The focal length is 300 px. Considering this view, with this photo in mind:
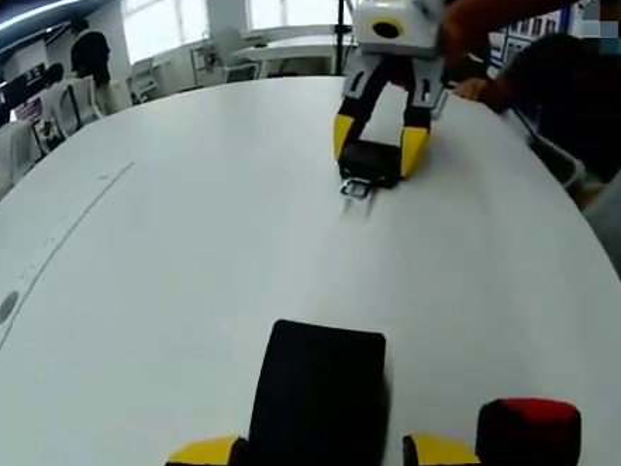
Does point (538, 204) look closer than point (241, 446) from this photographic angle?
No

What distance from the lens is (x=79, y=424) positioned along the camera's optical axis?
0.108 m

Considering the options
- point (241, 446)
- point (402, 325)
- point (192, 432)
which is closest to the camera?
point (241, 446)

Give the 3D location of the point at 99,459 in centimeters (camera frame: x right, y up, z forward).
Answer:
(-11.7, -11.1, 9.4)

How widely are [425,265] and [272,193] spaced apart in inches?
5.46

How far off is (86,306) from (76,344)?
0.033 metres

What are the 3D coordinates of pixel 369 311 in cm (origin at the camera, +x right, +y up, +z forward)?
(3.3, -4.3, 15.8)

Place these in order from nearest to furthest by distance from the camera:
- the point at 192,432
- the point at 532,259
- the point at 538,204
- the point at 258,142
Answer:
the point at 192,432 < the point at 532,259 < the point at 538,204 < the point at 258,142

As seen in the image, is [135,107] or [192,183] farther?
[135,107]

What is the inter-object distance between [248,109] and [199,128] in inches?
3.58

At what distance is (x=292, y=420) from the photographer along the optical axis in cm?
9.2

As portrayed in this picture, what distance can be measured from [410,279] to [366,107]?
184mm

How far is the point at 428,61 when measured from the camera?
0.236 m

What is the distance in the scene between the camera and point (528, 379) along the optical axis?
11.6 centimetres

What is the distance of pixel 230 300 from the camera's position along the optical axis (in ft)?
0.557

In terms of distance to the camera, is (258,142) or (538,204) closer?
(538,204)

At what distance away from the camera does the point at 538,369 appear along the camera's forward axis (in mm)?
119

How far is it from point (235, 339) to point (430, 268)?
0.416 feet

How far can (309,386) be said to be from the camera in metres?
0.101

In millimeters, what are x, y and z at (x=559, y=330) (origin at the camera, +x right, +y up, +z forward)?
(162, -53, 136)

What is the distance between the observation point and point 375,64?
26.0cm

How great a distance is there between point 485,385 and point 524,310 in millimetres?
64

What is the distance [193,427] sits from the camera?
0.370 ft
